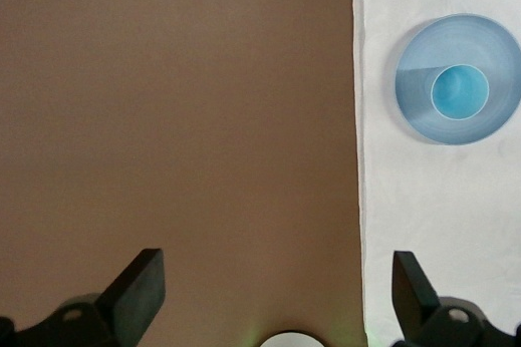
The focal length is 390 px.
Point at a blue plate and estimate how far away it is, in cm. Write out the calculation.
Pixel: (470, 39)
Edge pixels: (412, 126), (507, 32)
Size in the image = √((507 - 412)² + (126 - 32)²) = 134 px
Real size ≈ 19.6 cm
Depth = focal length · real size / size in the image = 390 · 19.6 / 134 = 57.0 cm
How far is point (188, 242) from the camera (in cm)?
67.4
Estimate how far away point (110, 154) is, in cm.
64.9
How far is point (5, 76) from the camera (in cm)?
62.7
